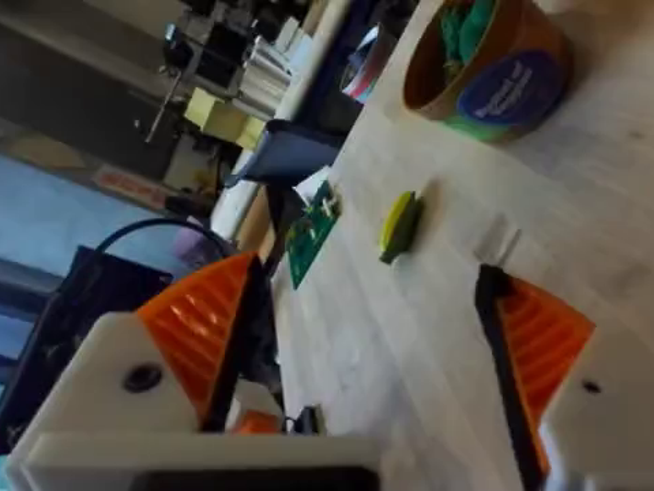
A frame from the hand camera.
Any idea how far the spot at pixel <281, 105> is from the spot at pixel <540, 142>?
a. 214.2 centimeters
b. 138.0 centimeters
Answer: a
Any idea how far the spot at pixel <510, 90> is from the spot at pixel <451, 306>?
a. 51.5 centimeters
b. 19.7 centimeters
c. 31.8 centimeters
Answer: b
Any idea how far the spot at pixel <286, 367> is from the spot at pixel <365, 123>?
a. 68.7 centimeters
b. 167.2 centimeters
c. 107.2 centimeters
d. 44.1 centimeters
Answer: d
What's the z-distance of the spot at pixel <286, 367> from the camera?
a. 78.0 centimeters
b. 33.2 centimeters
c. 119.6 centimeters
d. 50.9 centimeters
Answer: a
Tell me whether the spot at pixel <540, 142> is closer to the camera than the spot at pixel <365, 123>.
a. No
b. Yes
Answer: b
Camera-to-spot at pixel <281, 105> range?
a. 413.5 centimeters
b. 699.2 centimeters
c. 244.5 centimeters
d. 1182.5 centimeters
Answer: c
